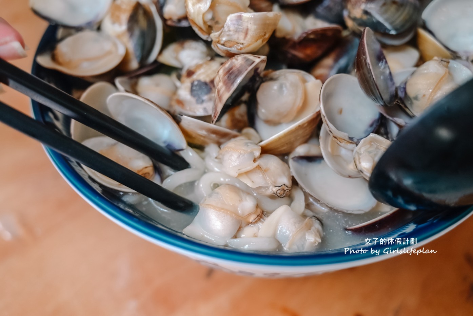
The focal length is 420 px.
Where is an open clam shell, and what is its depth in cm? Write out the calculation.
Position in the image: (84, 54)
Opposite edges: (37, 60), (125, 50)
Span in the image = √((125 − 37)² + (60 − 50)²) = 89 px
Actual span ≈ 4.1 cm
Depth = focal length × actual span ÷ span in the image = 420 × 4.1 ÷ 89 = 19.3 cm
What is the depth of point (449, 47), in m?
0.182
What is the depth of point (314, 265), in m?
0.133
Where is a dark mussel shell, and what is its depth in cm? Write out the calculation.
Position in the image: (374, 71)
Opposite edges: (362, 31), (384, 105)
Span in the image = √((384 − 362)² + (105 − 31)²) = 77 px
Actual span ≈ 2.9 cm
Depth = focal length × actual span ÷ span in the image = 420 × 2.9 ÷ 77 = 15.8 cm
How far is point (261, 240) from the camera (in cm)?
15.4
